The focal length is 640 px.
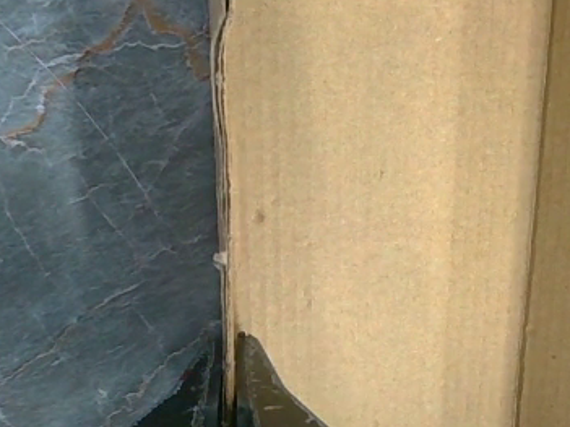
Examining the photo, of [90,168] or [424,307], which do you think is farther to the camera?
[424,307]

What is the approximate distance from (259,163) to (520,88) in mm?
74

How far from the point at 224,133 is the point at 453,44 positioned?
0.064m

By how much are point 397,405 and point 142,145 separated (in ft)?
0.320

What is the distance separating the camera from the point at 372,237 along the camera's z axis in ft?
0.527

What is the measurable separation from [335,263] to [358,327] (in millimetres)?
19

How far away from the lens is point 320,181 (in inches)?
6.02

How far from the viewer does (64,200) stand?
0.427 ft

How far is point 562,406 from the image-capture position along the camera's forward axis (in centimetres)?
17.8

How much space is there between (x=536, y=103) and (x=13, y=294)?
139 mm

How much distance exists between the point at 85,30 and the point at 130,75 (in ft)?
0.040

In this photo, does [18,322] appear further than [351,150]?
No

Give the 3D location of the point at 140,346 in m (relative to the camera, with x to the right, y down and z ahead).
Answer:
(-0.033, 0.030, 0.141)

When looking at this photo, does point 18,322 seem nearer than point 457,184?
Yes

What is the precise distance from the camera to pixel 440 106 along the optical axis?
0.163 m

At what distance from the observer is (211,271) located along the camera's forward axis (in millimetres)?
146

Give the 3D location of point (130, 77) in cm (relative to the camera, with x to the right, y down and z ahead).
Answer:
(-3.2, -2.8, 13.2)

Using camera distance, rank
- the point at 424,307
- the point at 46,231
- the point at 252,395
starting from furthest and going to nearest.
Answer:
the point at 424,307 → the point at 46,231 → the point at 252,395

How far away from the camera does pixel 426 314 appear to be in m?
0.171

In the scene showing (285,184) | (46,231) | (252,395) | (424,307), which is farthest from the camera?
(424,307)

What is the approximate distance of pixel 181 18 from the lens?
0.135 m

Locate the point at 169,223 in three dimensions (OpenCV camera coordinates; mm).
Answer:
(-26, 2, 140)

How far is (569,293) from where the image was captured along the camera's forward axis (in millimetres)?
175
